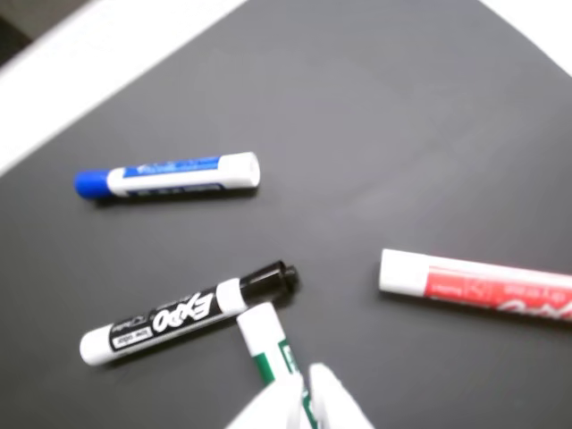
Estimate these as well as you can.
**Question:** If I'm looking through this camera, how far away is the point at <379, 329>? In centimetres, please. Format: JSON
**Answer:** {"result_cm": 14.1}

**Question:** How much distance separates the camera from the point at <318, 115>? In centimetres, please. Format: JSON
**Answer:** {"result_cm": 16.9}

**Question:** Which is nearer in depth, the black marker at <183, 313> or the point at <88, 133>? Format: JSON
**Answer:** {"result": "black marker at <183, 313>"}

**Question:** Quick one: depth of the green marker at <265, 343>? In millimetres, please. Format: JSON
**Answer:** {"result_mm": 138}

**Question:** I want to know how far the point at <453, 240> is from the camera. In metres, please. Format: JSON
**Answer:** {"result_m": 0.140}

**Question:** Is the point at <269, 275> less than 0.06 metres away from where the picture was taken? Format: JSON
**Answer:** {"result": false}

